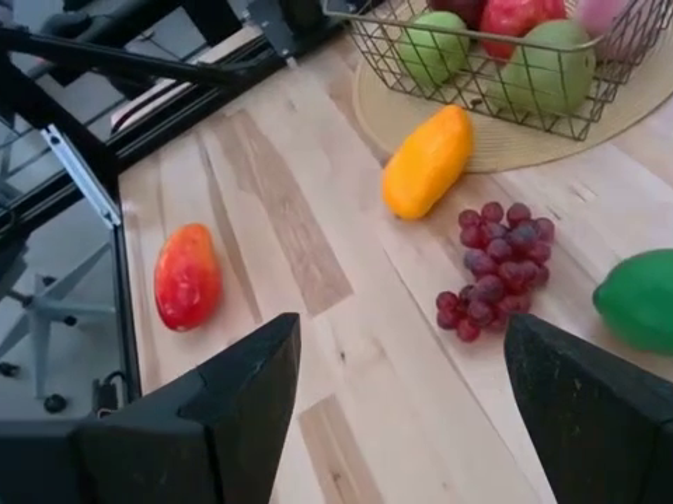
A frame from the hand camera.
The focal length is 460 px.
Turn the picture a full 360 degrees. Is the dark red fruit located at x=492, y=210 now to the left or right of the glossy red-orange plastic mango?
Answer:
Right.
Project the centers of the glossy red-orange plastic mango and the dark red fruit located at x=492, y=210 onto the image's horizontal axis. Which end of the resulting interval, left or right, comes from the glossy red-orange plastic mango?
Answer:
Left.
